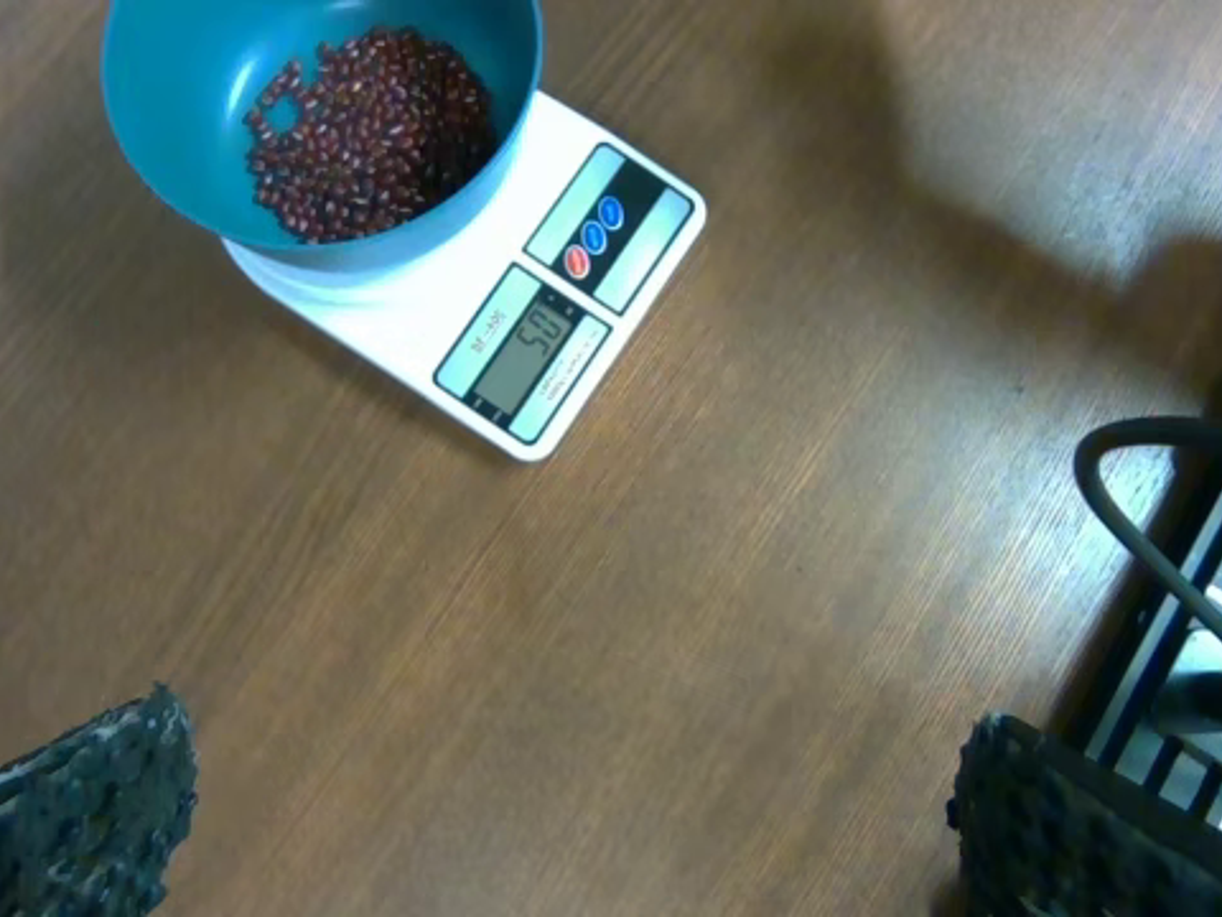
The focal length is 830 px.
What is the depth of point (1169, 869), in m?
0.066
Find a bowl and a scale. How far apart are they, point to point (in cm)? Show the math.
Bowl: pixel (194, 52), depth ~ 34.9 cm
Scale: pixel (500, 322), depth ~ 37.8 cm
Gap in the image plane ~ 16.9 cm
Depth gap = 37.8 - 34.9 = 2.9 cm
Total distance = sqrt(gap in the image plane**2 + depth gap**2) = sqrt(16.9**2 + 2.9**2) = 17.1 cm
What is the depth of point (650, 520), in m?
0.382
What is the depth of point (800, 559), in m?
0.378
